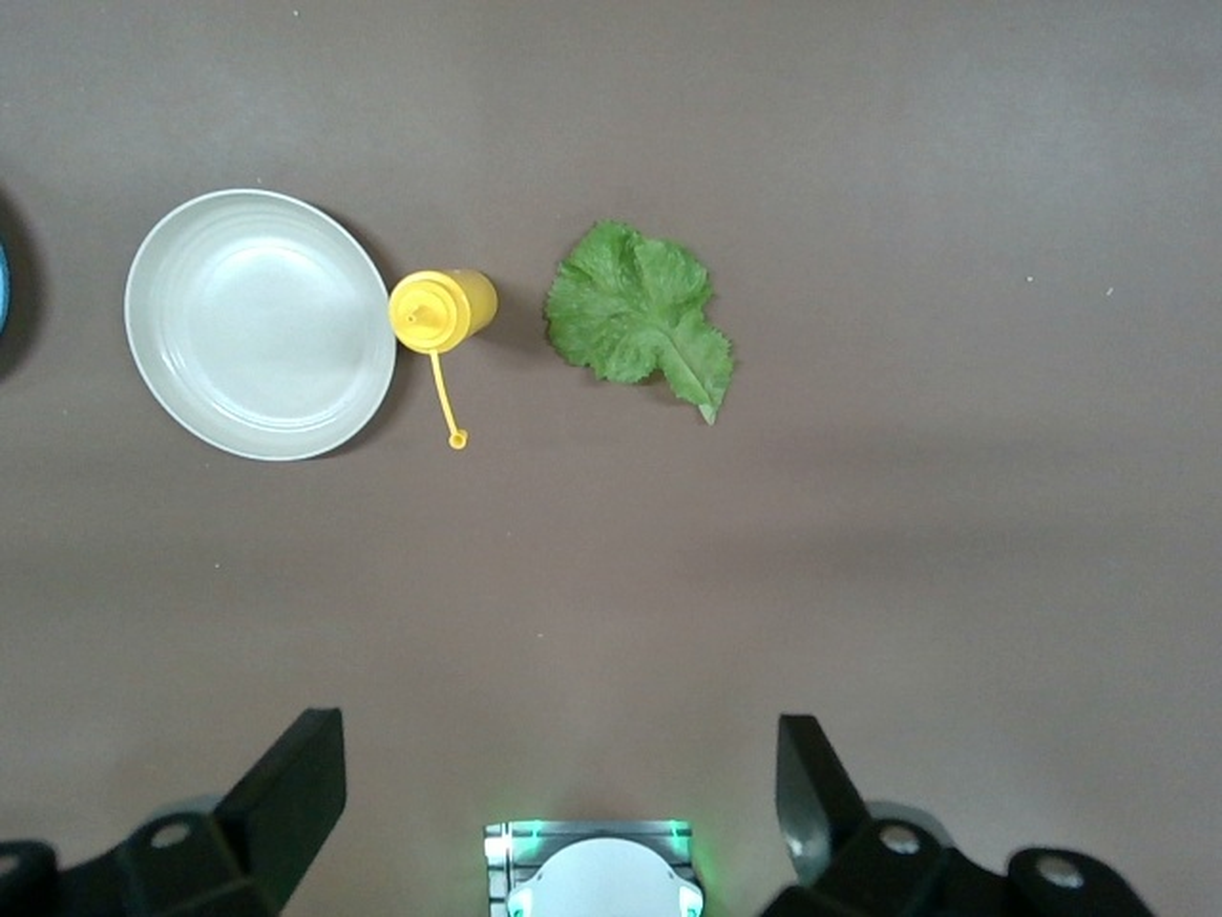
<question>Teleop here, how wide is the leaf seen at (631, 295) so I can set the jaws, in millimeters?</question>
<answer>about 141 millimeters</answer>
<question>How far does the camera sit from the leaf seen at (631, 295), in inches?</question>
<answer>about 21.7 inches</answer>
